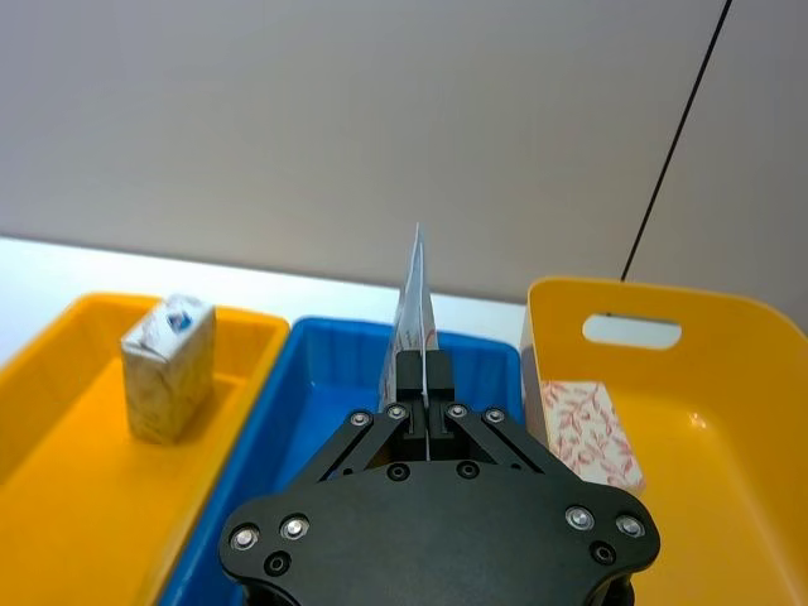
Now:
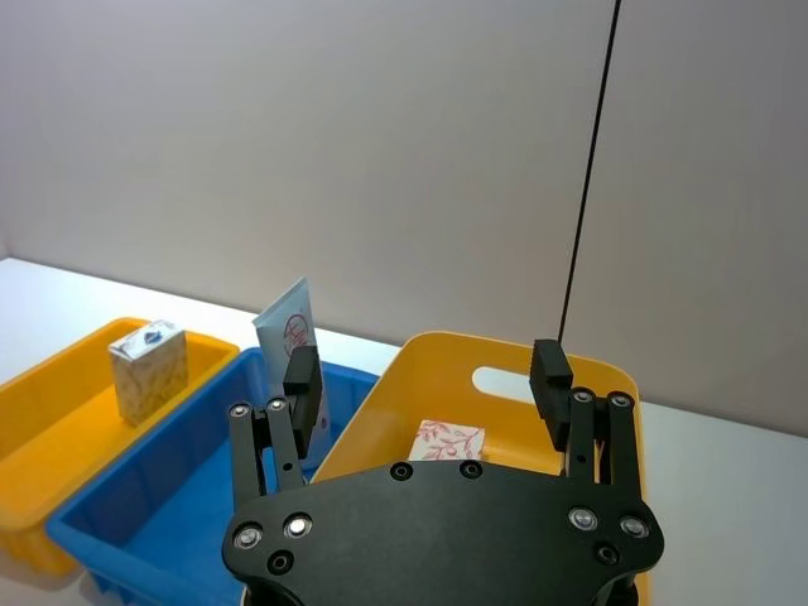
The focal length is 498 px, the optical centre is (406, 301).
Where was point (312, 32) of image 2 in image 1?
out of view
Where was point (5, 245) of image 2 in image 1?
out of view
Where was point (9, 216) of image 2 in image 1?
out of view
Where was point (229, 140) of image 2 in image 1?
[207, 30]
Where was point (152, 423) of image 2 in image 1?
[225, 447]
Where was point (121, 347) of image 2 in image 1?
[143, 343]
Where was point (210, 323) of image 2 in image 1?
[188, 286]
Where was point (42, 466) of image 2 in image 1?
[35, 527]
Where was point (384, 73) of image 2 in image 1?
out of view
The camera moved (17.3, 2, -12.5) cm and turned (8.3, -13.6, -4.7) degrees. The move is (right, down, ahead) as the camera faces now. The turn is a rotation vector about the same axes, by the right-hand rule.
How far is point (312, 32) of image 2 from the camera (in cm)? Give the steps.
Match in image 1: out of view, so can't triangulate
Estimated depth ≈ 52.1 cm
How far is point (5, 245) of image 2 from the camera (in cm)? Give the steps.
Match in image 1: out of view, so can't triangulate
Estimated depth ≈ 88.0 cm
